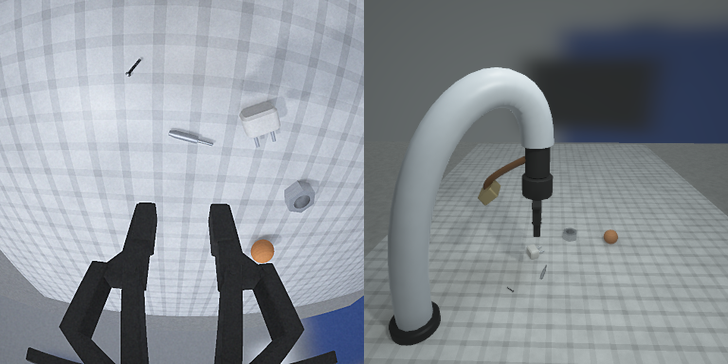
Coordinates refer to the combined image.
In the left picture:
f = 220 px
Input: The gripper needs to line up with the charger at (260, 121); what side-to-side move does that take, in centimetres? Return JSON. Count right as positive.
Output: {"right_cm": 7}
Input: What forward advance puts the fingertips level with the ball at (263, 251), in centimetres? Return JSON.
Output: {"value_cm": 9}
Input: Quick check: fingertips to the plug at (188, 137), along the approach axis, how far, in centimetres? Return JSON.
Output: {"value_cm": 12}
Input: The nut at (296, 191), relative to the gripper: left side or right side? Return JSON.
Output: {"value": "right"}
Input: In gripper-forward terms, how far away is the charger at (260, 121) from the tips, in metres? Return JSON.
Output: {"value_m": 0.10}
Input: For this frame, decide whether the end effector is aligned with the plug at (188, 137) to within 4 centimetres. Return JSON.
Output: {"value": true}
